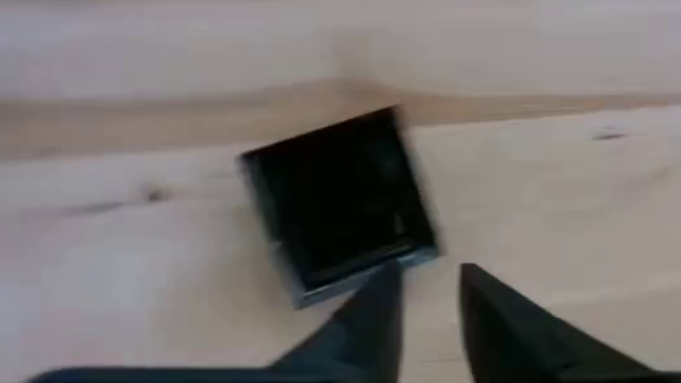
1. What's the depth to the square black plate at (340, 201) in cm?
~17.6 cm
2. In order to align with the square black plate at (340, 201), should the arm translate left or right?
left
